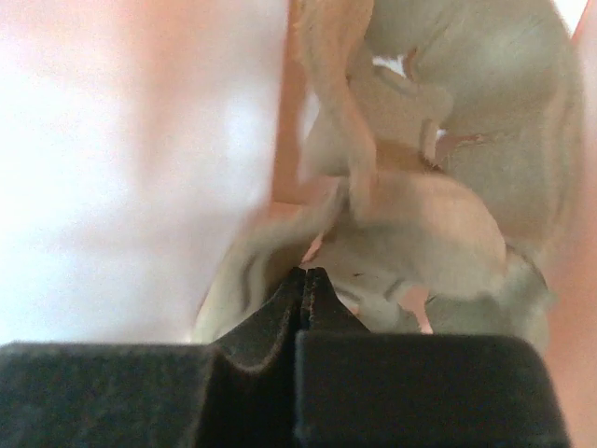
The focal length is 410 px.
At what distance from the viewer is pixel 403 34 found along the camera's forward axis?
0.148m

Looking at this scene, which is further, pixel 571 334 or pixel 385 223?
pixel 571 334

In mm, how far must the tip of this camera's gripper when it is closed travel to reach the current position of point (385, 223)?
36

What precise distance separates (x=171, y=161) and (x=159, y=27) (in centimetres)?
5.9

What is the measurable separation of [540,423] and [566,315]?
221 mm

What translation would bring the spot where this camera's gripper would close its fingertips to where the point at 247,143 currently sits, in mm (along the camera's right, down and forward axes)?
(-27, -58, 46)

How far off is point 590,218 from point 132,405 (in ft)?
0.701

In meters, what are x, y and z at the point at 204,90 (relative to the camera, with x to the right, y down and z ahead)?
(-0.042, -0.060, 0.186)

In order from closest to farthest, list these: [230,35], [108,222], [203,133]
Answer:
[230,35] → [203,133] → [108,222]

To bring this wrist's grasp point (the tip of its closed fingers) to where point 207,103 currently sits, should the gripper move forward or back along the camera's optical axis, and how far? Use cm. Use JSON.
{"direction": "forward", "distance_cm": 3.9}

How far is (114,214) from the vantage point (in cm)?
22.0

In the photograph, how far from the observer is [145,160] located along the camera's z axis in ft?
0.670

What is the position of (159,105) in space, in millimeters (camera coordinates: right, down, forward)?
(-64, -55, 191)

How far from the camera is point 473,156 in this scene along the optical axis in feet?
0.528

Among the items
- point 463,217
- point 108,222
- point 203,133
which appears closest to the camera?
point 463,217

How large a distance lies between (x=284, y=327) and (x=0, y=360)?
0.194ft

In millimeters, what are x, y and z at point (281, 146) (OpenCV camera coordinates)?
(-8, -37, 194)

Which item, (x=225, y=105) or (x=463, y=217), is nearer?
(x=463, y=217)

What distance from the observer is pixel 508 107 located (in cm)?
14.6

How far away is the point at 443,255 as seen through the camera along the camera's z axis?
0.150 meters

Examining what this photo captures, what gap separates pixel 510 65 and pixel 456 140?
0.034 meters

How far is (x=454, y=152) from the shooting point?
0.165 meters

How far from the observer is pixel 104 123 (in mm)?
198

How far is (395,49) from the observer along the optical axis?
15.2 centimetres

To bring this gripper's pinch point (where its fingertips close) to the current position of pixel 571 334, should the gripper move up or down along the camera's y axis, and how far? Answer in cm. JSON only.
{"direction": "down", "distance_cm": 4.2}

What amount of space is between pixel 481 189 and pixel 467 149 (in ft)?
0.056
